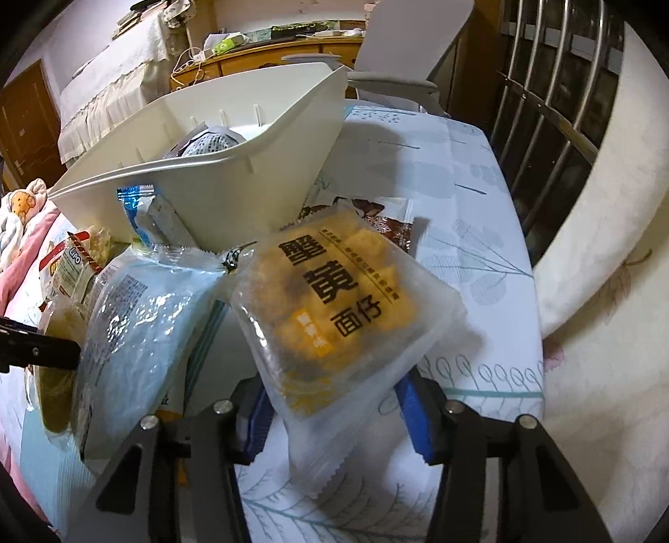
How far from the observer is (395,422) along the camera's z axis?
0.388ft

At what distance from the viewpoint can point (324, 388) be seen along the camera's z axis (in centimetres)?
8.3

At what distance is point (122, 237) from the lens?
19.0 centimetres

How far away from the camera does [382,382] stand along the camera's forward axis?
0.089 m

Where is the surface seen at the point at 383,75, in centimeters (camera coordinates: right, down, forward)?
(9.8, -40.3, 42.0)

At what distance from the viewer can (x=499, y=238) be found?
184 mm

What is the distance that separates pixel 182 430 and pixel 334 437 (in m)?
0.053

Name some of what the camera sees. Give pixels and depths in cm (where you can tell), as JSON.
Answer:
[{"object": "white cushion", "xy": [615, 272]}, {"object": "white bin", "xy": [234, 165], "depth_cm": 10.8}, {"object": "grey chair", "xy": [405, 58]}]

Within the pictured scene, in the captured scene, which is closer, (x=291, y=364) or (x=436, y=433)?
(x=436, y=433)

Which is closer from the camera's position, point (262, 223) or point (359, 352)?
point (359, 352)

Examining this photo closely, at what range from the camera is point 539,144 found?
360 millimetres

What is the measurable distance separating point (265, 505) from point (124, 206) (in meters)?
0.189

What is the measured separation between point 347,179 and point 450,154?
0.436 feet

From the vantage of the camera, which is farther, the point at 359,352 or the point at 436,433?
the point at 359,352

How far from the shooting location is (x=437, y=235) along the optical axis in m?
0.187

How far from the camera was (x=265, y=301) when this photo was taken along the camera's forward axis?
9.9cm

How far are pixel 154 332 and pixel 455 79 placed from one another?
900mm

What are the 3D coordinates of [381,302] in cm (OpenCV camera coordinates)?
(1.8, 1.2, 10.1)
